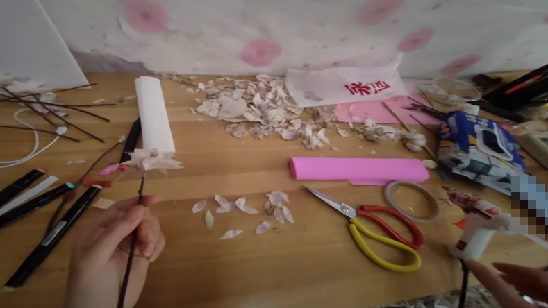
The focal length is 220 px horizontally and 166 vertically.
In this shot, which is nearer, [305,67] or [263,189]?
[263,189]

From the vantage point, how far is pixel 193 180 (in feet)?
1.126

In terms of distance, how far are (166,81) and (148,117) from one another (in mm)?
167

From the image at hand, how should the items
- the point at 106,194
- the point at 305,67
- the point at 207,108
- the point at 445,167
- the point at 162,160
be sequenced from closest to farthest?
the point at 162,160 < the point at 106,194 < the point at 207,108 < the point at 445,167 < the point at 305,67

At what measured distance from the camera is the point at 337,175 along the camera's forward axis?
1.374 feet

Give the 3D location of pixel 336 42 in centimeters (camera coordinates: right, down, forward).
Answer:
(14.4, -34.9, 50.5)

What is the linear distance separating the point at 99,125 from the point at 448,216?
63.9 cm

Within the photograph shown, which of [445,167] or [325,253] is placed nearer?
[325,253]

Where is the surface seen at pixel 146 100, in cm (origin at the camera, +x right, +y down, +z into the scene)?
(-25.2, -13.9, 38.5)

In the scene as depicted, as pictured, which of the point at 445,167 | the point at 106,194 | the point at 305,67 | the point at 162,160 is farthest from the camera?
the point at 305,67

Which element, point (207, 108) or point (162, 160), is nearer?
point (162, 160)

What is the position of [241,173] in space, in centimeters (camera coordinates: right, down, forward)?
(-5.7, 4.3, 37.4)

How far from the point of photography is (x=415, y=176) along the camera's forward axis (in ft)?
1.521

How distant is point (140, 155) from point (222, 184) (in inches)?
7.10

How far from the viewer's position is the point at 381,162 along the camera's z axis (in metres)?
0.439

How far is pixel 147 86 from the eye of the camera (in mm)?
406

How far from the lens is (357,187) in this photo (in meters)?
0.431

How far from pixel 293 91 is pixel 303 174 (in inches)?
11.13

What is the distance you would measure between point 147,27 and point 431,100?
0.720 m

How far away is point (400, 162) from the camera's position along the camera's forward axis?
0.454m

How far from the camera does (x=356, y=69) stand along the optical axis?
514 millimetres

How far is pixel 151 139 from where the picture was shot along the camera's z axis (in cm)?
33.8

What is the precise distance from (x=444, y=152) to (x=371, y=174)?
0.587ft
